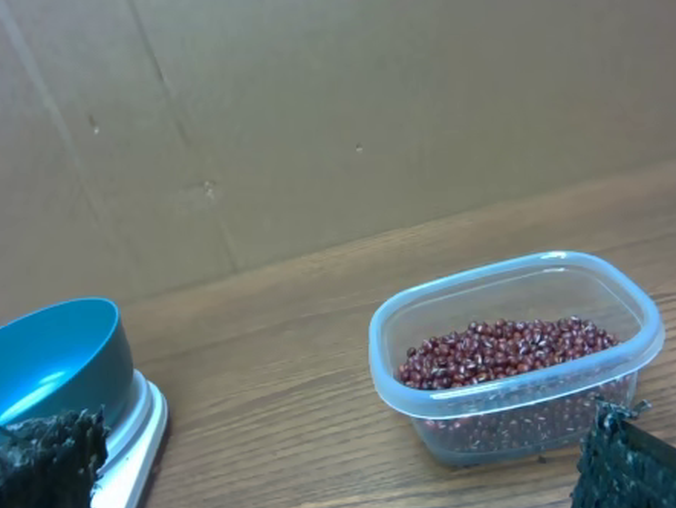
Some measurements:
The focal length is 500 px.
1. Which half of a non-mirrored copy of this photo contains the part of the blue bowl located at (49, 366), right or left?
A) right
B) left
B) left
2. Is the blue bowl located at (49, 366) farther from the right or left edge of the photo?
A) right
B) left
A) right
